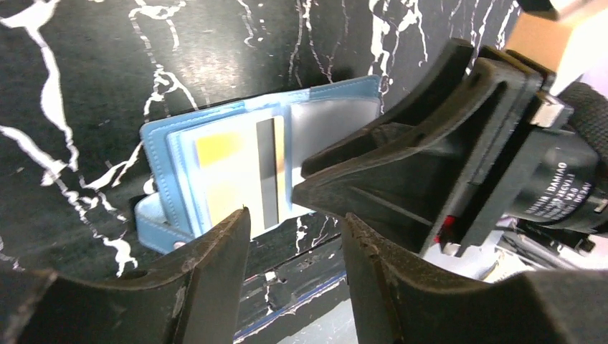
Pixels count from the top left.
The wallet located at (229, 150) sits 6 centimeters from the gripper's fingertips.
